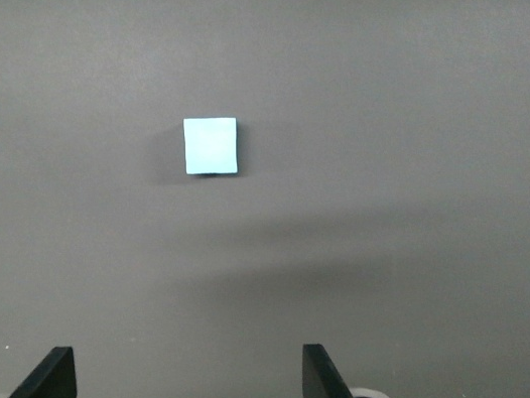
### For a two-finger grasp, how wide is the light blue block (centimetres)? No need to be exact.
6

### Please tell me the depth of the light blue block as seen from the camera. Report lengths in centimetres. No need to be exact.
44

